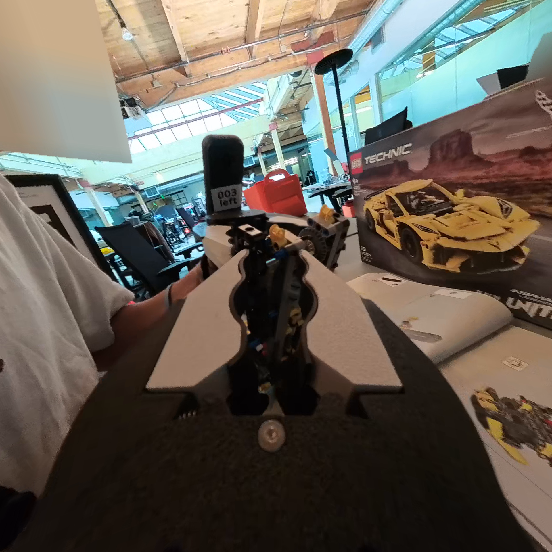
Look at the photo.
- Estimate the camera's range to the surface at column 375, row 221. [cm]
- About 49.6 centimeters
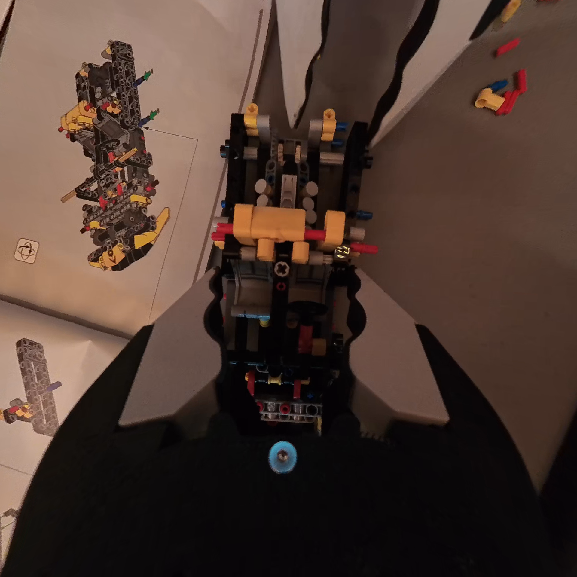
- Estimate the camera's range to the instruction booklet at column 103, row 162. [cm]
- About 17.7 centimeters
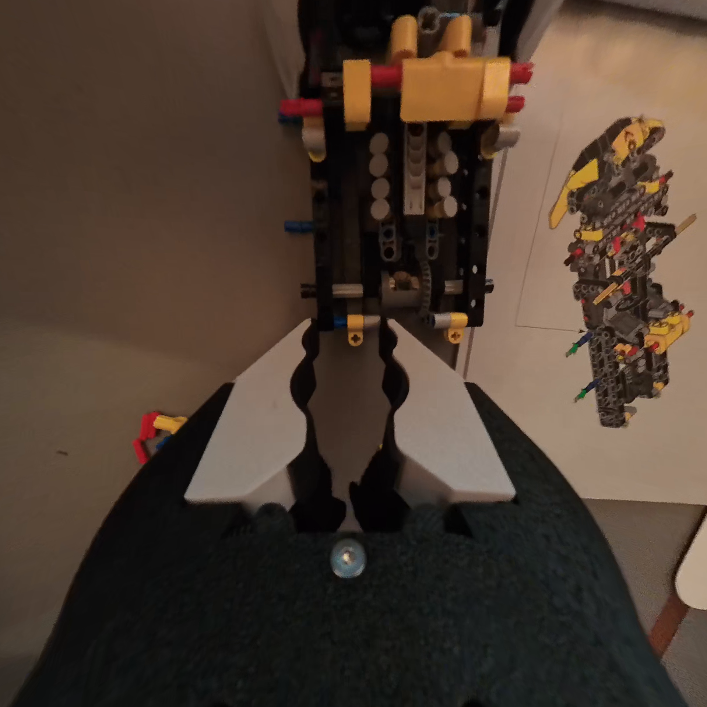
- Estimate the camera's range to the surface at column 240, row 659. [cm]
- About 4.0 centimeters
